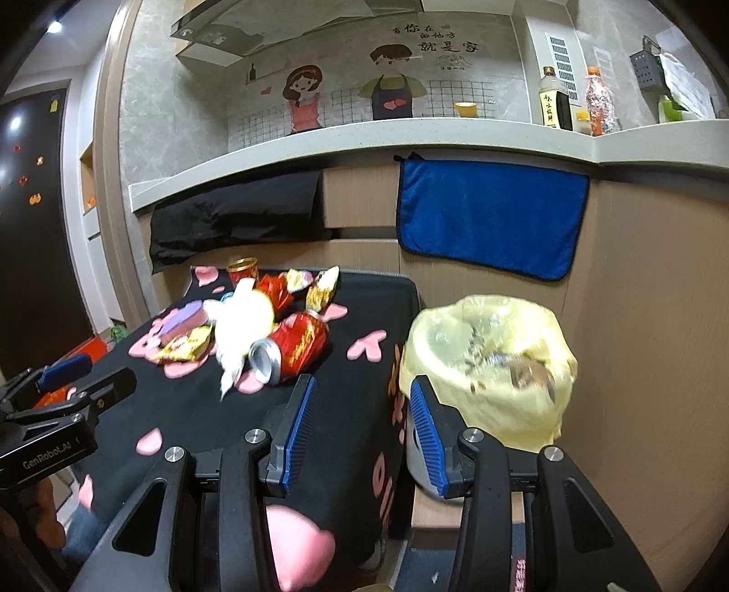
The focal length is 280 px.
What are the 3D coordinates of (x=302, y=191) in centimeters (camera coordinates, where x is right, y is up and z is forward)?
(-12.3, 23.9, 52.9)

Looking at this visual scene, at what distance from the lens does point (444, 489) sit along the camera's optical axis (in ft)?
0.206

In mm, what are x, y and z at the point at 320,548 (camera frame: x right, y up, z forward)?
(-34, -191, 160)

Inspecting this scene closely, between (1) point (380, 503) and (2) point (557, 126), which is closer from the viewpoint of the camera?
(1) point (380, 503)

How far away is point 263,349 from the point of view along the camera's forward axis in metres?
0.325

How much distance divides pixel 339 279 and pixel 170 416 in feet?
1.399

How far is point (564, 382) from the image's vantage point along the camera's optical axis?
0.259 m

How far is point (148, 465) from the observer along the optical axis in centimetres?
20.4

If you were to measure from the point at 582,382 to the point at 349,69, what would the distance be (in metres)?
1.316

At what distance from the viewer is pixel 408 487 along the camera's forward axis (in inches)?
16.91

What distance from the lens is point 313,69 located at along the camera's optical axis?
2.864 feet

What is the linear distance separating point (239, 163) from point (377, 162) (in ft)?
1.059

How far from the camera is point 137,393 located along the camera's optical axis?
315mm

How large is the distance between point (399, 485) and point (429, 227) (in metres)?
0.483

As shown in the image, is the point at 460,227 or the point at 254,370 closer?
the point at 254,370

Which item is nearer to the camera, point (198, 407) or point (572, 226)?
point (198, 407)

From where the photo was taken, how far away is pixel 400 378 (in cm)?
37.0

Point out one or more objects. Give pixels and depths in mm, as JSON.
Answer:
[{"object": "yellow-lined bin", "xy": [490, 364], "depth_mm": 285}]
